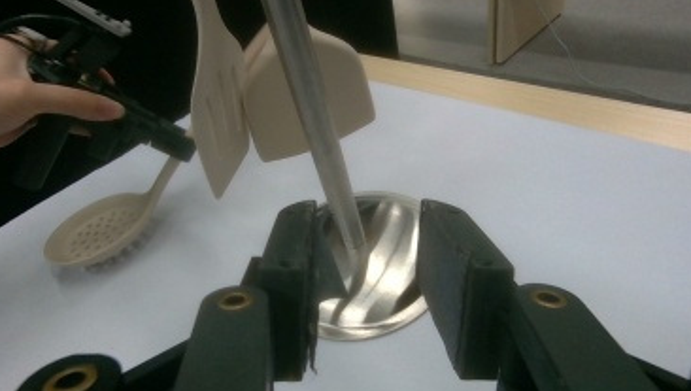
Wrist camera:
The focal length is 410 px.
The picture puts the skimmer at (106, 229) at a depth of 386 millimetres.
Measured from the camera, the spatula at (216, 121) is 248 millimetres away.
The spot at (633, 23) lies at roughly 1782 millimetres from the camera.
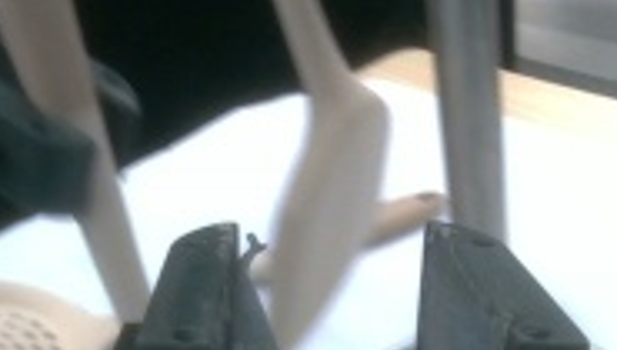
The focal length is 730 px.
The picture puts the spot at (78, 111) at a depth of 153 millimetres.
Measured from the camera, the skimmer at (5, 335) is 393 millimetres away.
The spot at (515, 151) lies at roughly 506 millimetres from the camera.
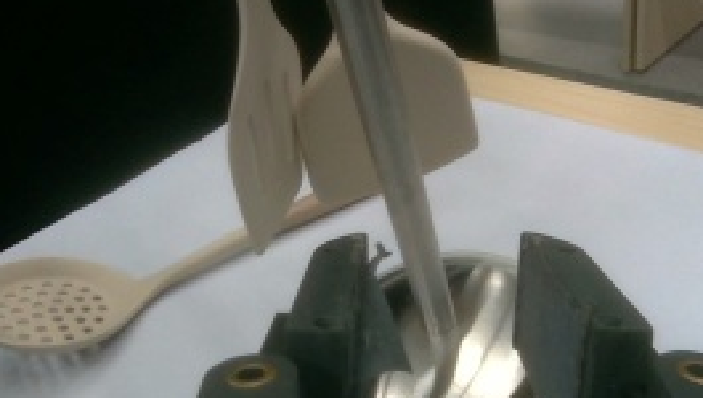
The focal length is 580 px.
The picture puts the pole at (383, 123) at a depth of 233 millimetres.
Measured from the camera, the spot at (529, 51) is 2024 millimetres away.
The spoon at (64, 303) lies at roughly 399 millimetres from the camera.
